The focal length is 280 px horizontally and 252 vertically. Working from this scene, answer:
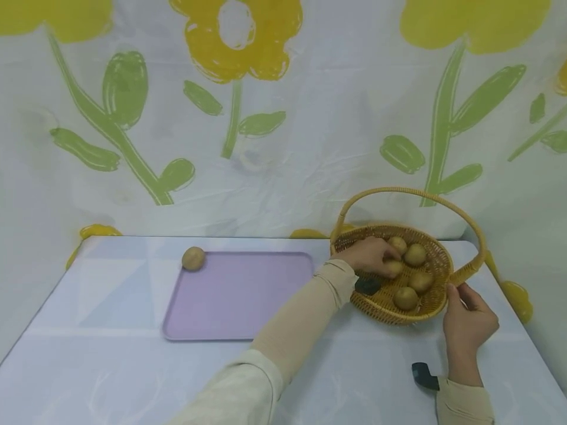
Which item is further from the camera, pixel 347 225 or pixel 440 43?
pixel 347 225

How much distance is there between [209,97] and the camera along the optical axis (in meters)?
0.473

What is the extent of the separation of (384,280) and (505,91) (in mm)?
465

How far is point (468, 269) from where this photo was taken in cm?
47.1

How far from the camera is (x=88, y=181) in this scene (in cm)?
60.5

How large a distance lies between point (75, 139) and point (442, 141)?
0.688m

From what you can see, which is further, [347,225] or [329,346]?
[347,225]

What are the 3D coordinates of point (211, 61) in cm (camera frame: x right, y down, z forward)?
(-11.1, -26.1, 43.8)

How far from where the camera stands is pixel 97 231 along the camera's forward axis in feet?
2.323

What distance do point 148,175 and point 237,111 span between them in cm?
24.5

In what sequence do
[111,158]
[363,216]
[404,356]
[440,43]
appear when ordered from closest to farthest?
[440,43]
[404,356]
[111,158]
[363,216]

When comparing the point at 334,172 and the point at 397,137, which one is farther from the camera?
the point at 334,172

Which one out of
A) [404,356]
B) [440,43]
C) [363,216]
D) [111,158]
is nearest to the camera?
[440,43]

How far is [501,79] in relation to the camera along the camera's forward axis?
17.53 inches

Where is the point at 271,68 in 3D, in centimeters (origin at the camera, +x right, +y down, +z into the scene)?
(-1.8, -25.2, 43.5)

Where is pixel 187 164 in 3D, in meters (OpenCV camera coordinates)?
(-0.192, -0.108, 0.572)

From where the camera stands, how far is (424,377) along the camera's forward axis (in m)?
0.468

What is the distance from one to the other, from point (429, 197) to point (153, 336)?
0.560 metres

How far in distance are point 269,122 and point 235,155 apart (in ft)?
0.346

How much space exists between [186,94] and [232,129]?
96 mm

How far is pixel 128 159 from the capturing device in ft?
1.844

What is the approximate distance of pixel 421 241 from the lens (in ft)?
2.055

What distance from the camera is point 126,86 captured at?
0.463m
